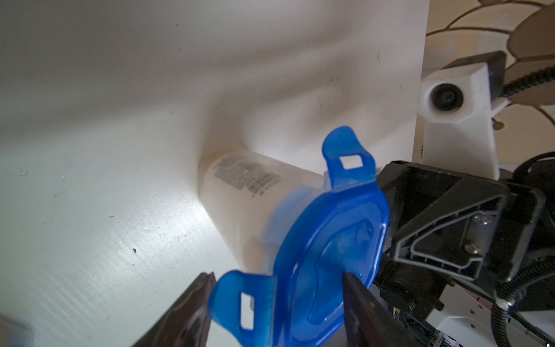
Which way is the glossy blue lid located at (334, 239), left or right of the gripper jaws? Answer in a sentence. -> To grasp the glossy blue lid located at (334, 239), the jaws have to slide right.
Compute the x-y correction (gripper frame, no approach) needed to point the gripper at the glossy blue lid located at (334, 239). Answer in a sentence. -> In gripper coordinates, pointing the fingers straight at the glossy blue lid located at (334, 239) calls for a shift of 2.7 cm to the right and 2.1 cm up.
